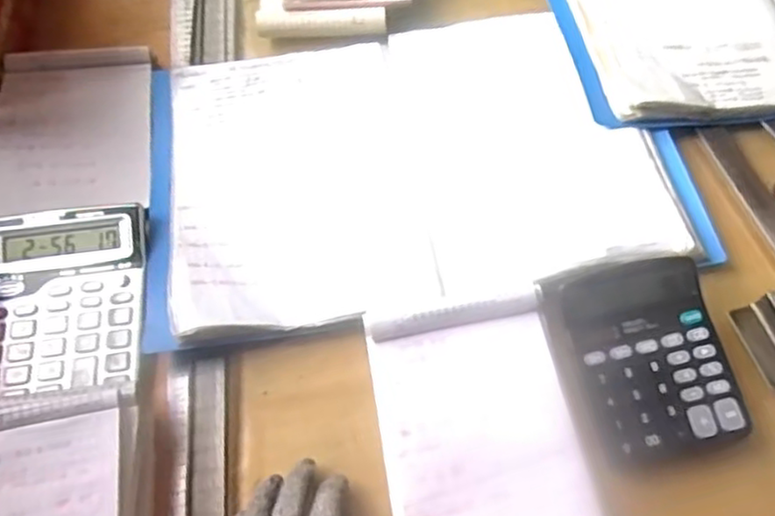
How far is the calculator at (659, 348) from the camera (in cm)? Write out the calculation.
Opposite edges: (609, 264), (677, 458)
Real size ≈ 15.6 cm
Apparent size = √((677 - 609)² + (458 - 264)²) = 206 px
Focal length ≈ 670 px
Depth = focal length · real size / apparent size = 670 · 15.6 / 206 = 50.7 cm
